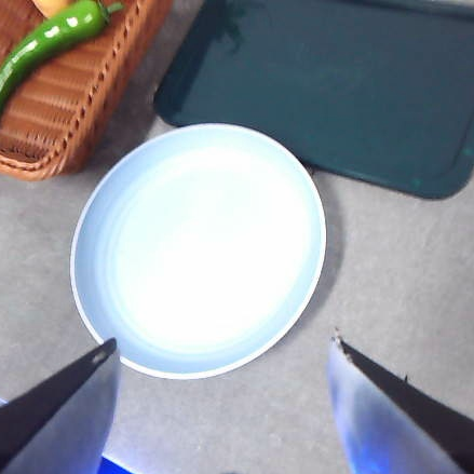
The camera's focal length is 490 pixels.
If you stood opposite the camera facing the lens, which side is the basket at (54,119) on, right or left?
right
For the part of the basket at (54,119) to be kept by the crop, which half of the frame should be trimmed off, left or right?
right
